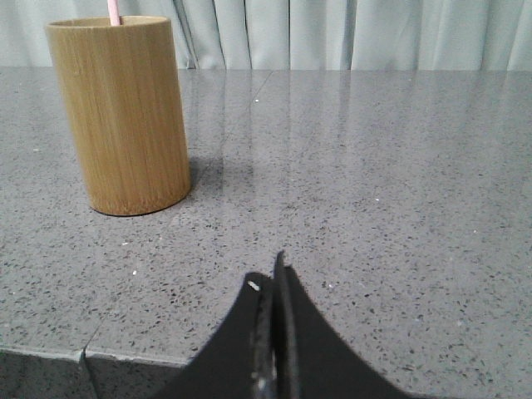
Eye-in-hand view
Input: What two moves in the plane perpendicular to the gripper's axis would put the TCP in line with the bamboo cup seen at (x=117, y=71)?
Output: 95 millimetres left and 50 millimetres up
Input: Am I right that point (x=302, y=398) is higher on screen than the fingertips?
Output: no
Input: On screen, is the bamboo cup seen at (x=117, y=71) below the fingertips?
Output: no
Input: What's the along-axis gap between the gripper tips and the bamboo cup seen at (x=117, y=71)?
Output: 168 millimetres
